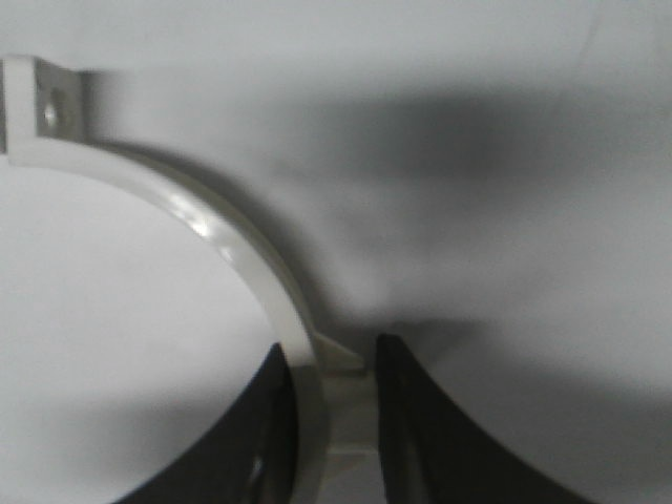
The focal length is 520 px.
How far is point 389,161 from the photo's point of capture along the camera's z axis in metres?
0.118

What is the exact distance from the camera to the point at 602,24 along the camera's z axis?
0.376 feet

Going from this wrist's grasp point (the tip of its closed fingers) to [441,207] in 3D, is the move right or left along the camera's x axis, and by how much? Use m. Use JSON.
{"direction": "right", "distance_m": 0.022}

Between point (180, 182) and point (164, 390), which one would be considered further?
point (164, 390)

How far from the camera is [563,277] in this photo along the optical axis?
12.2cm

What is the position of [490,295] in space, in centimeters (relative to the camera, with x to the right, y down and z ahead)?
(3.7, 1.3, 12.2)

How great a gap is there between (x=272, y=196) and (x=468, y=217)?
1.80 inches

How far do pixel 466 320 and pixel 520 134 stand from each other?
0.146ft

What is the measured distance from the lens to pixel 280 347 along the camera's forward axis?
0.353 feet

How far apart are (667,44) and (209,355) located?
0.414 feet

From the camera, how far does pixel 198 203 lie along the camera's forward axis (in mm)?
100

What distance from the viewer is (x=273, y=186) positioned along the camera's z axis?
11.9 centimetres

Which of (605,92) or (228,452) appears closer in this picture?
(228,452)

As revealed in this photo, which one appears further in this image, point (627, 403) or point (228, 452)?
point (627, 403)

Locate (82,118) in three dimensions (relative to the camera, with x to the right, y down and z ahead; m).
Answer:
(-0.055, -0.027, 0.114)

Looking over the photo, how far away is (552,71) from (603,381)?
0.241ft

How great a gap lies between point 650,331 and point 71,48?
147 mm

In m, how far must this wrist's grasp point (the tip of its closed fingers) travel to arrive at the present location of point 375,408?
0.012

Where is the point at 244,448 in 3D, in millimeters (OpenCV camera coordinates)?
(-12, 29, 73)

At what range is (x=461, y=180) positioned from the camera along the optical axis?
119 millimetres

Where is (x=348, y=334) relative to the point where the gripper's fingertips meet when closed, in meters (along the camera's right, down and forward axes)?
(0.001, -0.009, 0.007)

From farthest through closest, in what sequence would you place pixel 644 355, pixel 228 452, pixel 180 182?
pixel 644 355
pixel 180 182
pixel 228 452

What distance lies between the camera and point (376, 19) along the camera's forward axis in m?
0.115

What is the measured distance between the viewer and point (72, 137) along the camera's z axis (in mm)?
109

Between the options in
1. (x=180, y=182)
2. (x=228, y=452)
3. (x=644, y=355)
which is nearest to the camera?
(x=228, y=452)

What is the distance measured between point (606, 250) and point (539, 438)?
0.158 feet

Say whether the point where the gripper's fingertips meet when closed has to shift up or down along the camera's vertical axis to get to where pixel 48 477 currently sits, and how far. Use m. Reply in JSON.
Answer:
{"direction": "down", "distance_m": 0.027}
